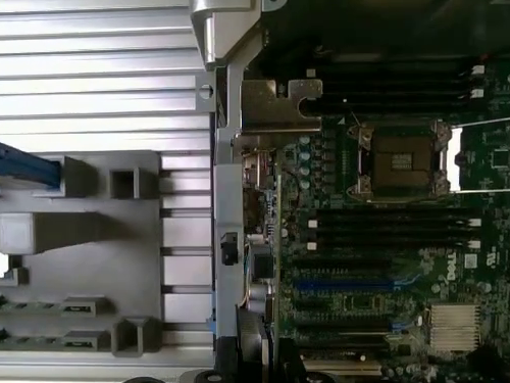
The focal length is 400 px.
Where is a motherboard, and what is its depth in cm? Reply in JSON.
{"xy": [414, 269], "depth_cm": 38.3}
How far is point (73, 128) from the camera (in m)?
0.412
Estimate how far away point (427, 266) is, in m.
0.382
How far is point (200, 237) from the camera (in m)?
0.412
